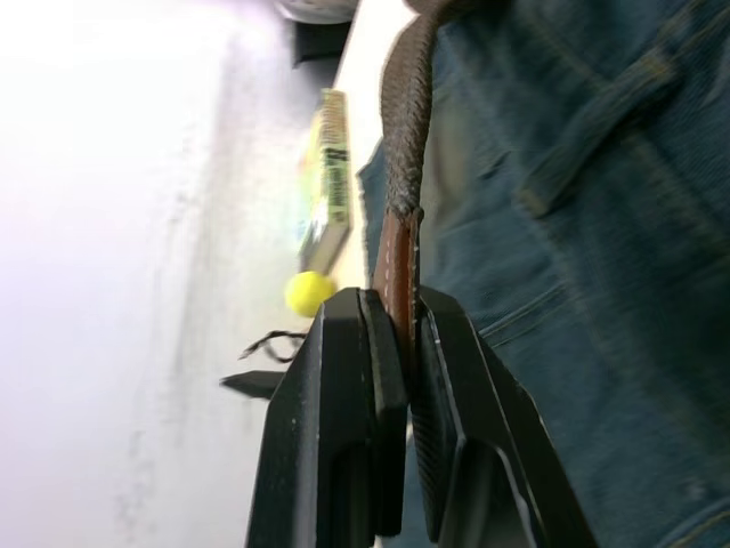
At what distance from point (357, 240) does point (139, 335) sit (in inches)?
13.31

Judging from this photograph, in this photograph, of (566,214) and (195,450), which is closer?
(566,214)

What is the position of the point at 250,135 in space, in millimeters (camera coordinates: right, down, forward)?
(-206, -253, 817)

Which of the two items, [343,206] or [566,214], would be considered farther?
[343,206]

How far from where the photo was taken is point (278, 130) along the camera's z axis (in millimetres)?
834

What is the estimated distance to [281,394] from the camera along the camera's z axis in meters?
0.067

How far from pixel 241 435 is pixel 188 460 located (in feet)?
0.225

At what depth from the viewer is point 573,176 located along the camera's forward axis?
0.556 ft

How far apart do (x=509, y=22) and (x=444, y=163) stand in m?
0.094

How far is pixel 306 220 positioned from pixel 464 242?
1.602 feet

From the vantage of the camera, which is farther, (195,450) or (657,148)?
(195,450)

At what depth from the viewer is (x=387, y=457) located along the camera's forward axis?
2.51 inches

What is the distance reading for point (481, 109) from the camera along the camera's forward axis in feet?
0.793

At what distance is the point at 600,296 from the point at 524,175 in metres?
0.072

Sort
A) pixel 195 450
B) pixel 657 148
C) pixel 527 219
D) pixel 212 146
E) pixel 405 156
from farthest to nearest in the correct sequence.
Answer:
pixel 212 146 → pixel 195 450 → pixel 527 219 → pixel 657 148 → pixel 405 156

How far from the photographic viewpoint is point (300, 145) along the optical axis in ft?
2.719

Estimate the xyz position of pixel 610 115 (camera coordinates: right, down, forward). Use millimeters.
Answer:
(84, -54, 151)

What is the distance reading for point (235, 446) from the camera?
1.897 ft

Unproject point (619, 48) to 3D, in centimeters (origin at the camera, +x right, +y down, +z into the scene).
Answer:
(9.2, -8.1, 15.9)

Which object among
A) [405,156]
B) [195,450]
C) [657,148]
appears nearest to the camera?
[405,156]

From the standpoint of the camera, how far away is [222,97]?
842mm

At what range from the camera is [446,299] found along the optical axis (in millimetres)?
79
